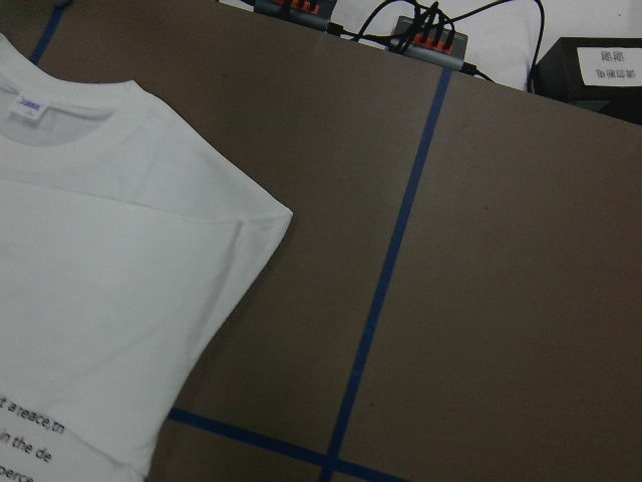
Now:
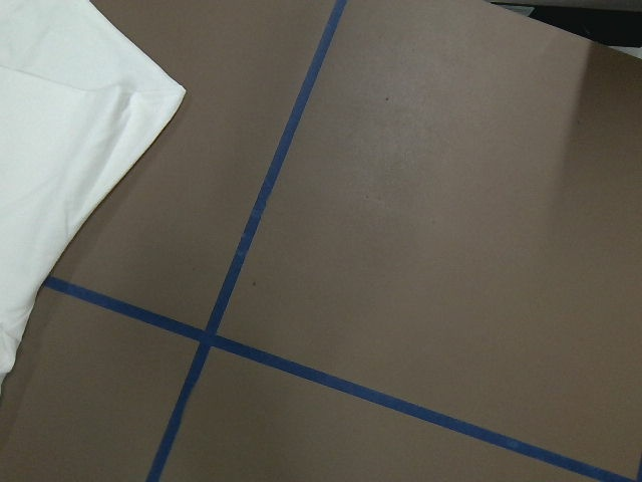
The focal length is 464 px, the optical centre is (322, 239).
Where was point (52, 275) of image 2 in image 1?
[174, 407]
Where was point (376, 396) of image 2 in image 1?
out of view
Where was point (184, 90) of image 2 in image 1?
[290, 213]
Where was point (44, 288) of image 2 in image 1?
[167, 421]
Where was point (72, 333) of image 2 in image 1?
[198, 465]
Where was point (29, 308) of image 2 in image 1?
[154, 444]
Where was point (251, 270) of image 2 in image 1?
[367, 391]
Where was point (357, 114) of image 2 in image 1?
[457, 227]
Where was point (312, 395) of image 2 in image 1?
out of view
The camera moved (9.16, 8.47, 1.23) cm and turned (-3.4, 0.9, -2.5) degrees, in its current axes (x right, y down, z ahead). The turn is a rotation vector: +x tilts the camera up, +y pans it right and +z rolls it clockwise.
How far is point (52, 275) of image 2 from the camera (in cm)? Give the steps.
In image 1: (174, 407)
Lens distortion: small
Without the rotation = (174, 407) rotated by (3.4, -0.9, 2.5) degrees = (162, 371)
Disparity in x = 162 - 52 = 110 px
Pixels from centre = 162 - 322 = -160 px
Depth = (focal length * move right - pixels from centre * move ahead) / disparity = (464 * 9.16 - (-160) * 1.23) / 110 = (4250.24 - (-196.8)) / 110 = 4447.04 / 110 = 40.4 cm
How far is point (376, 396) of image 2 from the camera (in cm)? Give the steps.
In image 1: out of view, so can't triangulate
Depth ~ 40.2 cm
